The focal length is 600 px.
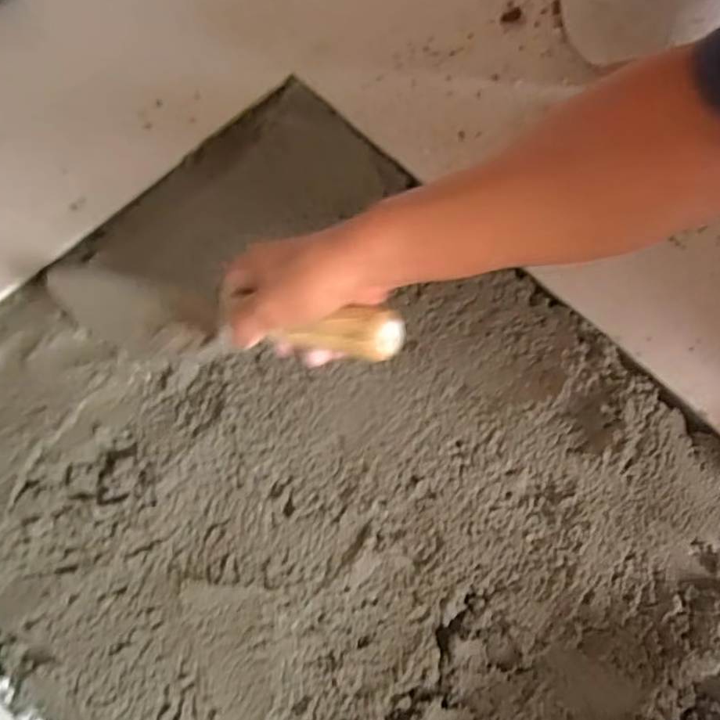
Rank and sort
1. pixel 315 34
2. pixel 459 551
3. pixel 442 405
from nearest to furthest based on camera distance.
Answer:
1. pixel 459 551
2. pixel 442 405
3. pixel 315 34

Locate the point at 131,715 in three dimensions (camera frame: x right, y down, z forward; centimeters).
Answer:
(-16.3, 26.4, 45.2)

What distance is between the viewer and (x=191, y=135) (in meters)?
0.651

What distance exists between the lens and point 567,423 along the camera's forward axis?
0.470m

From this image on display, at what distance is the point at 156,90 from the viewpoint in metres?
0.674

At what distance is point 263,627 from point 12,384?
1.025ft

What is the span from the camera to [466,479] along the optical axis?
1.549ft

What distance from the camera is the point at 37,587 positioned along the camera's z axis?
0.510m

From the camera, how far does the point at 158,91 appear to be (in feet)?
2.212

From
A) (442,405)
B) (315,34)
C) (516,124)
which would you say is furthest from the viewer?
(315,34)

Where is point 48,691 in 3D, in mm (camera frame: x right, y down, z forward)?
(-225, 249, 469)

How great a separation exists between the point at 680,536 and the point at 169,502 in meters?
0.410

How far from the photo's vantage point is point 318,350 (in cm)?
42.1

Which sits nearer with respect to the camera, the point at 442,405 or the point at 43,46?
the point at 442,405

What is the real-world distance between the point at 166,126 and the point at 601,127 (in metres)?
0.494

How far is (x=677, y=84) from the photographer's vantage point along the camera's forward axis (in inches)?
10.51

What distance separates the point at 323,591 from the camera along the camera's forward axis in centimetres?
45.8

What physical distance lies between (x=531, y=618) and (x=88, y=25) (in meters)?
0.750

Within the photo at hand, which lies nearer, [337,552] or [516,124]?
[337,552]

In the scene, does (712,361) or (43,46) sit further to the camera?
(43,46)

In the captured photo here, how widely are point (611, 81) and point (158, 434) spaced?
428 mm

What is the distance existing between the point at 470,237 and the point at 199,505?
31.8cm

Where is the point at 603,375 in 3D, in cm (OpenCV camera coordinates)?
(20.9, 1.4, 48.2)
